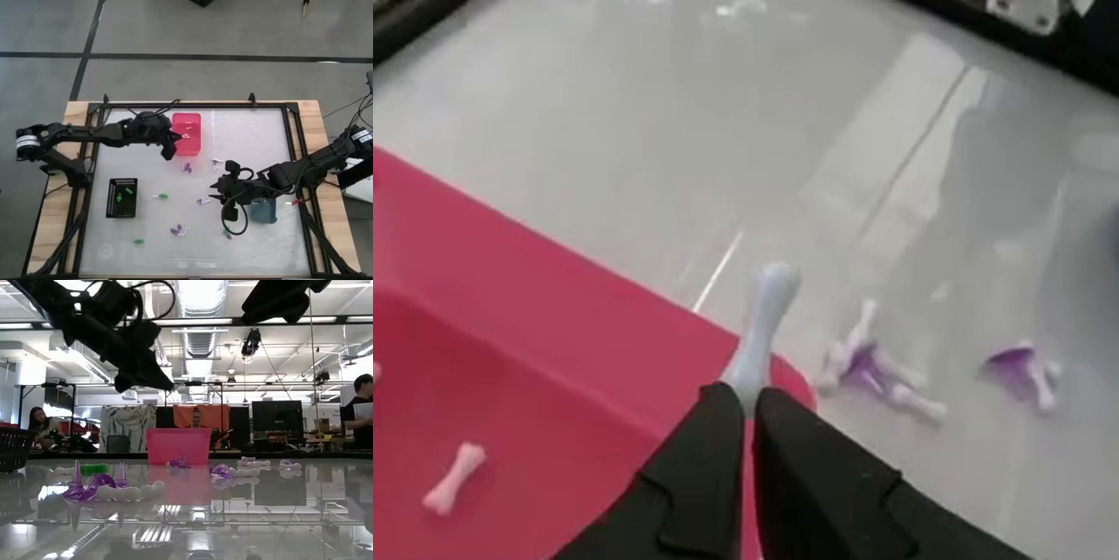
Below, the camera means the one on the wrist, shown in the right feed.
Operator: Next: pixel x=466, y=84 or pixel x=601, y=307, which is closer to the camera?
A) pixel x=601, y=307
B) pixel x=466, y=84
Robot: A)
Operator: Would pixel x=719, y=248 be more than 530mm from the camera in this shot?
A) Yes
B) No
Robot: B)
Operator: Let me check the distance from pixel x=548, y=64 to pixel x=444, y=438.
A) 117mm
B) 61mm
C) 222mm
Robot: C)
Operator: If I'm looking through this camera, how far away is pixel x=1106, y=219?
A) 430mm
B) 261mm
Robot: A)
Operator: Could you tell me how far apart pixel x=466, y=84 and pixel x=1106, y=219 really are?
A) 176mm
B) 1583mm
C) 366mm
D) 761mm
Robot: C)
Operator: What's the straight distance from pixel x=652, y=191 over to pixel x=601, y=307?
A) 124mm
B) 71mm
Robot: A)
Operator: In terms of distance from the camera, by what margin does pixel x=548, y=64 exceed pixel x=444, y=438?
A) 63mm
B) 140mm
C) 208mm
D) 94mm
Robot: B)
